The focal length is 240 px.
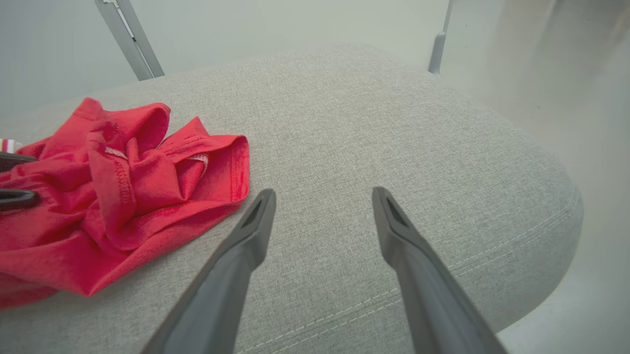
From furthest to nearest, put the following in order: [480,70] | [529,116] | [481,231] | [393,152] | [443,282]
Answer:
[480,70]
[529,116]
[393,152]
[481,231]
[443,282]

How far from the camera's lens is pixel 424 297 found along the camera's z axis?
63 mm

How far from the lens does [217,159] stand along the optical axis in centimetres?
21.4

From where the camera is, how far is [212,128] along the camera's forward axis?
0.873 feet

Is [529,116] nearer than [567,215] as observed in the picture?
No

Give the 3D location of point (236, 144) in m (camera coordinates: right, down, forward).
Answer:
(-0.073, -0.031, 0.227)

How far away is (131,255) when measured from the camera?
6.10 inches

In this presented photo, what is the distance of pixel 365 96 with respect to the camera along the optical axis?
30.2cm

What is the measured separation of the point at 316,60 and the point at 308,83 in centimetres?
9.6

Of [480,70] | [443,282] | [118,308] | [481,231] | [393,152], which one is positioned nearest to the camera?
[443,282]

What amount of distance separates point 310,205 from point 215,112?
0.178 m

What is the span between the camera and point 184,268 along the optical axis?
0.168 meters

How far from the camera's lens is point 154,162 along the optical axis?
0.171m

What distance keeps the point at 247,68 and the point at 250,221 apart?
1.216 ft

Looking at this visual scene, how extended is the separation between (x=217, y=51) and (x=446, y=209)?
30.30 inches

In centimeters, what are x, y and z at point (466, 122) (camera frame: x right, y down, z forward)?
(16.7, -6.0, 26.2)

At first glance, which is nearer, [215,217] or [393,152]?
[215,217]

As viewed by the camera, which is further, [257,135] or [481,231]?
[257,135]

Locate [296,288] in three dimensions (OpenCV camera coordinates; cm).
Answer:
(-1.2, 7.6, 16.4)

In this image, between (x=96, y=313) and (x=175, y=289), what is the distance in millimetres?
53

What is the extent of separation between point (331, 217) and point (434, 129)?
15.2 centimetres

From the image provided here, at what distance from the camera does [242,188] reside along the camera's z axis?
0.202 m

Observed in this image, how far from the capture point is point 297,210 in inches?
7.65
